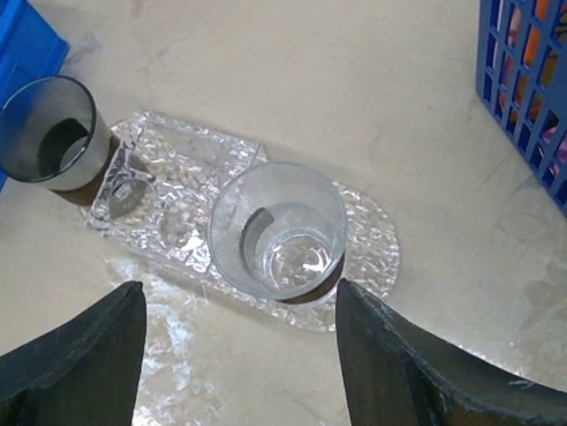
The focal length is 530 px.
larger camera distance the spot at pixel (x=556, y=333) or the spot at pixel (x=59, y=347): The spot at pixel (x=556, y=333).
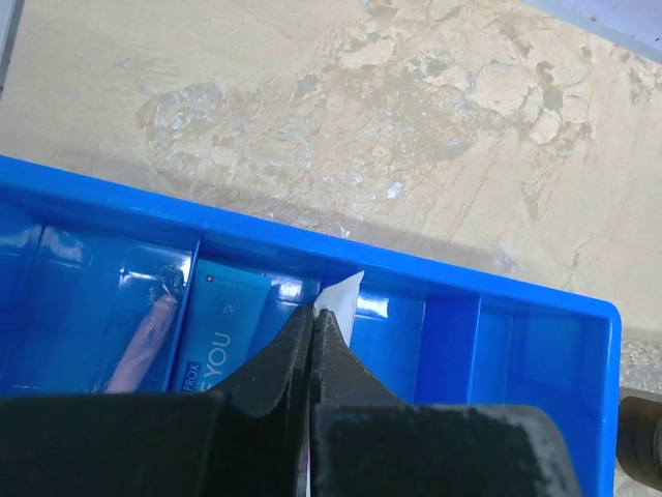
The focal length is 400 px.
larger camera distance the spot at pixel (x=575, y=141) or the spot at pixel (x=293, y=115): The spot at pixel (x=575, y=141).
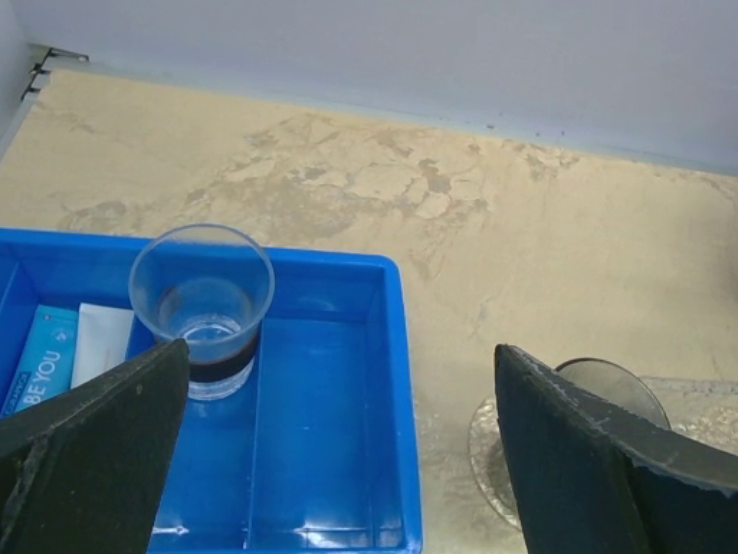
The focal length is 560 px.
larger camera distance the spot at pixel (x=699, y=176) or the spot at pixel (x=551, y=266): The spot at pixel (x=699, y=176).
